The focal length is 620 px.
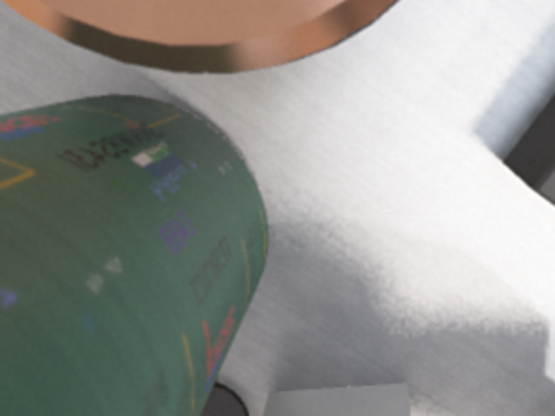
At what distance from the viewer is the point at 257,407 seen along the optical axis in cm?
14.2

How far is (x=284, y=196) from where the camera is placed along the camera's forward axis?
0.423 ft

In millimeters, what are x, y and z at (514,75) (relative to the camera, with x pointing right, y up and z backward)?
(46, 26, -116)

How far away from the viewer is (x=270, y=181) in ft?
0.422

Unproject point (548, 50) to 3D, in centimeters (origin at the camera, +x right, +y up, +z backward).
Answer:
(5.2, 3.0, -11.4)

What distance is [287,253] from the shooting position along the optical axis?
132 mm

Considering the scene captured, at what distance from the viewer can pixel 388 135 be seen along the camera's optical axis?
123 mm

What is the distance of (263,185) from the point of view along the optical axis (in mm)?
129

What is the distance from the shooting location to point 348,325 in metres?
0.134

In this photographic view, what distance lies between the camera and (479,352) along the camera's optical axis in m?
0.132

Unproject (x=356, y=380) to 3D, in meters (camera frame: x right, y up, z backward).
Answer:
(0.018, -0.039, -0.138)

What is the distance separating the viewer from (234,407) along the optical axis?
5.55 inches
